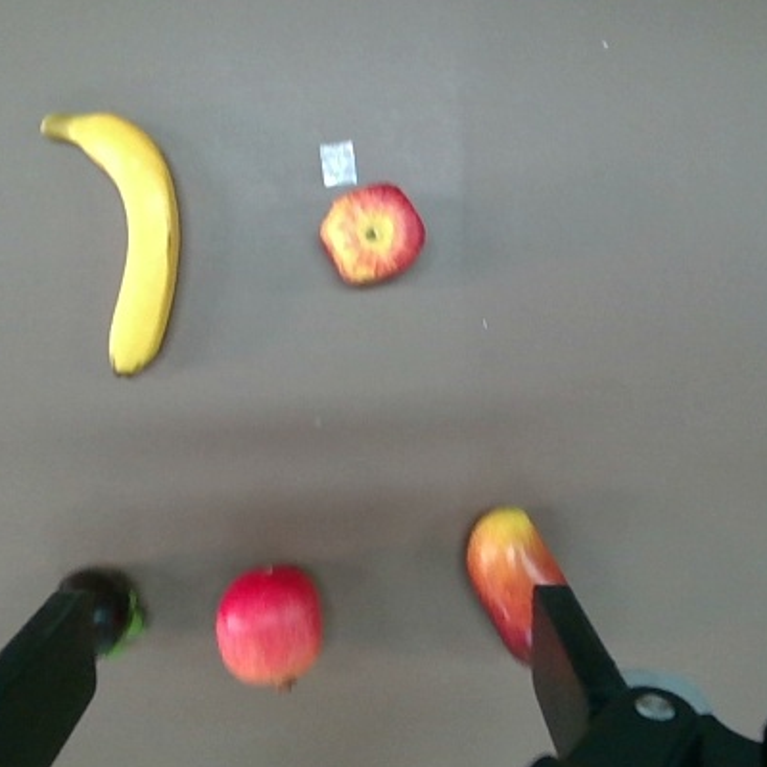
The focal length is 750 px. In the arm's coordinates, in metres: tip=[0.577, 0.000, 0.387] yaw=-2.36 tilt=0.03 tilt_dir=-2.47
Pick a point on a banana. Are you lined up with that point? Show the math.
Banana: pixel (114, 142)
Spot straight below the gripper: (334, 359)
Offset right in the image ~ -0.147 m
Offset up in the image ~ 0.159 m
Image right, in the arm's axes = (cos(yaw), sin(yaw)) = (cos(-2.36), sin(-2.36)) = (-0.710, -0.704)
Image up, in the arm's axes = (-sin(yaw), cos(yaw)) = (0.704, -0.710)
Move = offset right * image right + offset up * image up = -0.147 * (-0.710, -0.704) + 0.159 * (0.704, -0.710) = (0.216, -0.009) m
Goal = tip + move = (0.577, 0.000) + (0.216, -0.009) = (0.793, -0.009) m
Length of the move = sqrt(0.216**2 + (-0.009)**2) = 0.216 m
Lined up (within 0.02 m)? 0.216 >= 0.02, so no
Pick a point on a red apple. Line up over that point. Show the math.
Red apple: pixel (267, 624)
Spot straight below the gripper: (334, 359)
Offset right in the image ~ -0.050 m
Offset up in the image ~ -0.171 m
Image right, in the arm's axes = (cos(yaw), sin(yaw)) = (cos(-2.36), sin(-2.36)) = (-0.710, -0.704)
Image up, in the arm's axes = (-sin(yaw), cos(yaw)) = (0.704, -0.710)
Move = offset right * image right + offset up * image up = -0.050 * (-0.710, -0.704) + (-0.171) * (0.704, -0.710) = (-0.085, 0.157) m
Goal = tip + move = (0.577, 0.000) + (-0.085, 0.157) = (0.492, 0.157) m
Length of the move = sqrt((-0.085)**2 + 0.157**2) = 0.179 m
Already lined up (within 0.02 m)? 0.179 >= 0.02, so no
